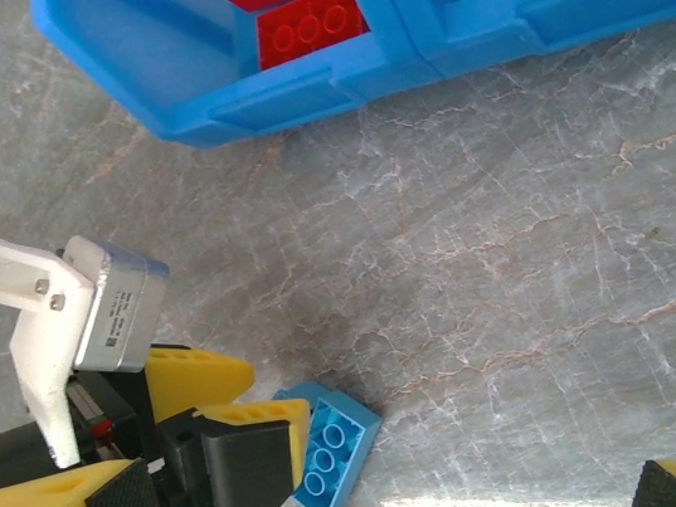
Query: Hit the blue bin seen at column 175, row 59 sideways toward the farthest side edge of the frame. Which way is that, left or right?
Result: right
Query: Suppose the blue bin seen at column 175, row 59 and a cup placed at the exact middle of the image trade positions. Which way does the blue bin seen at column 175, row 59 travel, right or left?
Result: right
